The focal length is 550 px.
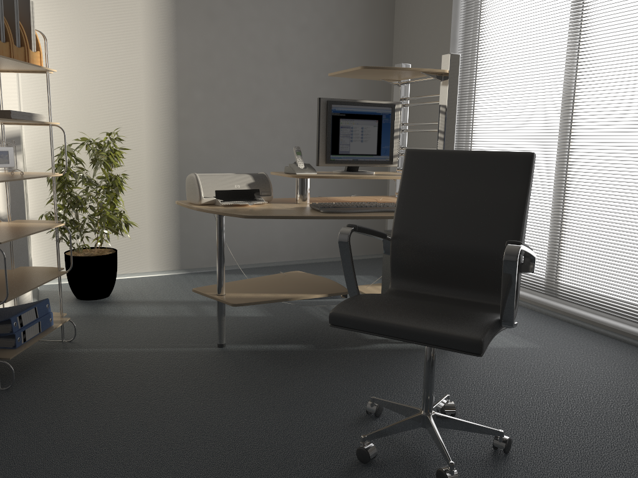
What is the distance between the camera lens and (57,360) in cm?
266

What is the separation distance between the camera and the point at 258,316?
340 cm

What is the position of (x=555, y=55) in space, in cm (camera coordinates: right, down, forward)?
(156, -122, 365)

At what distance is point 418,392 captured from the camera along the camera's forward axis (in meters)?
2.40

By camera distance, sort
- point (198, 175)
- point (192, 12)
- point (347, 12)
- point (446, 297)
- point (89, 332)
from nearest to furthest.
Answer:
point (446, 297)
point (198, 175)
point (89, 332)
point (192, 12)
point (347, 12)

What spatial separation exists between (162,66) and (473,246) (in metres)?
3.08

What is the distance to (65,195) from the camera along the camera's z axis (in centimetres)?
352

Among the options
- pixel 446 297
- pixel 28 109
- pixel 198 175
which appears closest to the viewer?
pixel 446 297

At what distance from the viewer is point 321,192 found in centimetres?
491

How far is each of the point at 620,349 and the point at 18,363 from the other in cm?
307

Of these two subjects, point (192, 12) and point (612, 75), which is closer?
point (612, 75)

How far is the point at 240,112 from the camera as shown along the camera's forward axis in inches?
176

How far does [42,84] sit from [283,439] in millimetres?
3125

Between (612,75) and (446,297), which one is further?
(612,75)

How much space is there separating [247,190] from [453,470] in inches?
72.2

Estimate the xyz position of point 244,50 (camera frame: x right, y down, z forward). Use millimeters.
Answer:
(-593, -1502, 4404)

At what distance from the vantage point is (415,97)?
3376 mm

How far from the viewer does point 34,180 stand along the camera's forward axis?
3.90 meters

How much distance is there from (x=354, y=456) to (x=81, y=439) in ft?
3.19

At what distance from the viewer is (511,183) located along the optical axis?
6.46 ft

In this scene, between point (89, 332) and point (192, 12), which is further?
point (192, 12)

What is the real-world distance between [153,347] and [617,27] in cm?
320

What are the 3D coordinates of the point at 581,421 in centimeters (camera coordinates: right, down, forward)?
(104, 72, 218)
